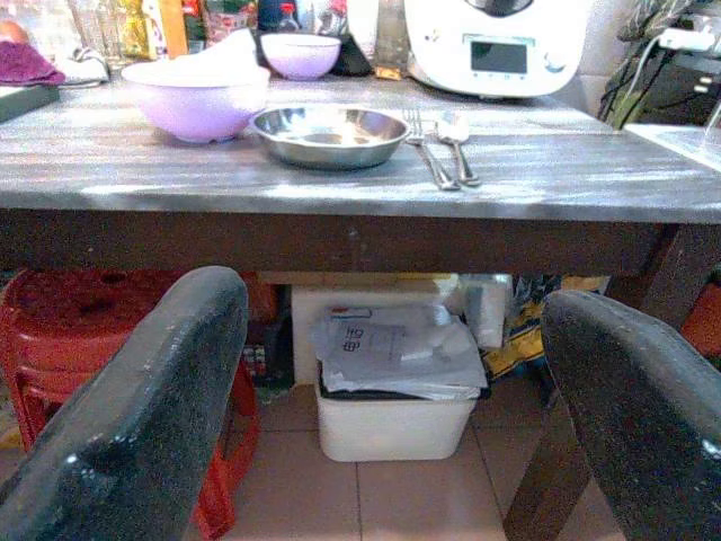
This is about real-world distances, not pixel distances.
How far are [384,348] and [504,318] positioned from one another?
10.74 inches

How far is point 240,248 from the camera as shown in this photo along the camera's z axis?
42.4 cm

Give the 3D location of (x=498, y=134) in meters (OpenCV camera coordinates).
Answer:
(0.166, -0.171, 0.582)

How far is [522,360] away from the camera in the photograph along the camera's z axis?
0.971m

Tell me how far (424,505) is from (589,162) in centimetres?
73.0

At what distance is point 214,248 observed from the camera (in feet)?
1.380

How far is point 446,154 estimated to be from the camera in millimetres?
490

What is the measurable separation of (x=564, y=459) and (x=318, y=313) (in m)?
0.558

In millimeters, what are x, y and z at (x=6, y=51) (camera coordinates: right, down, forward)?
(-460, -278, 584)

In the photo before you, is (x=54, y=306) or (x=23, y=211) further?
(x=54, y=306)

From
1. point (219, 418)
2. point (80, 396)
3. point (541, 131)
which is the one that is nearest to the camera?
point (80, 396)

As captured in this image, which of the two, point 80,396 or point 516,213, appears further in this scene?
point 516,213

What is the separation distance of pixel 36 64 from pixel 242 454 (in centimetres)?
71.2

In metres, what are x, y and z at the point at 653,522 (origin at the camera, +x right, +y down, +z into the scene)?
(0.042, 0.037, 0.067)

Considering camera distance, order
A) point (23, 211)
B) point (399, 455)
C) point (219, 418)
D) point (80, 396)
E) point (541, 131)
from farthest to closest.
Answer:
point (399, 455), point (541, 131), point (23, 211), point (219, 418), point (80, 396)

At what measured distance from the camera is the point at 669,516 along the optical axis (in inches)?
2.50

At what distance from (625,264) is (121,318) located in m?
0.637

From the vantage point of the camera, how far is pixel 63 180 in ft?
1.252

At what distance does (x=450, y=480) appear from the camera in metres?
0.963

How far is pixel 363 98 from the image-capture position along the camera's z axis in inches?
28.05

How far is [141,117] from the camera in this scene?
549 millimetres

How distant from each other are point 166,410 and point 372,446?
0.965m

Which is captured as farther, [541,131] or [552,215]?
[541,131]
